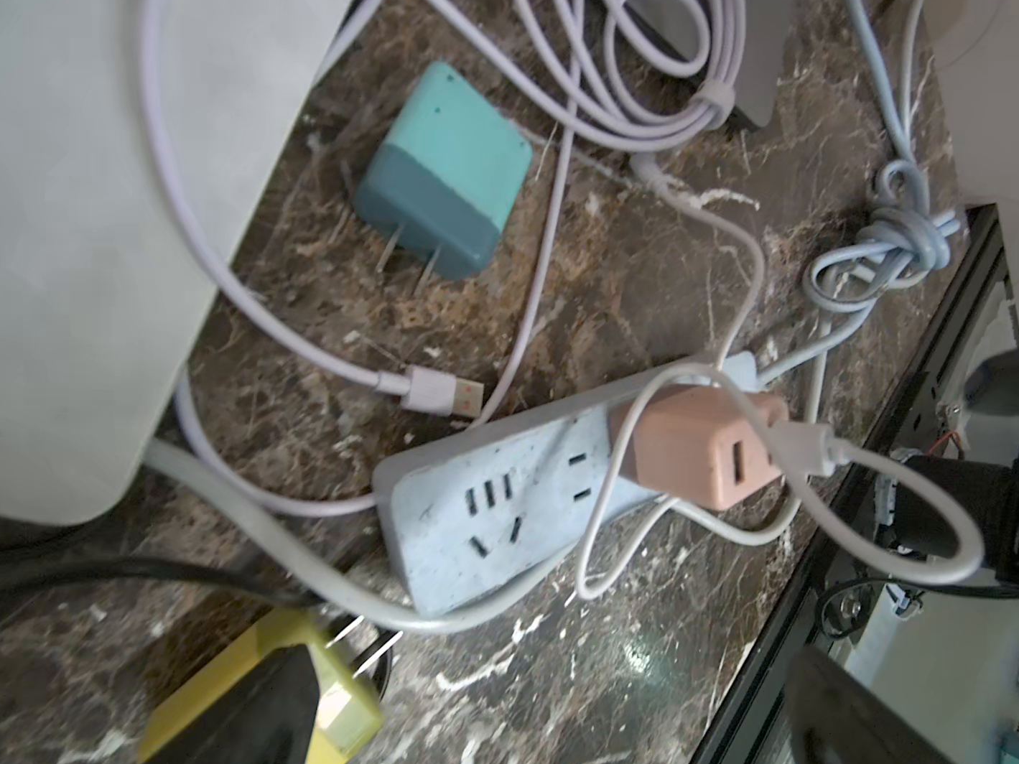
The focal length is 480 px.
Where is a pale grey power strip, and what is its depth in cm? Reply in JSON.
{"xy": [487, 500], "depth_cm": 14.9}
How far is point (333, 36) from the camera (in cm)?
13.7
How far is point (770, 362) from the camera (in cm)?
27.8
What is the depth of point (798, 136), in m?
0.285
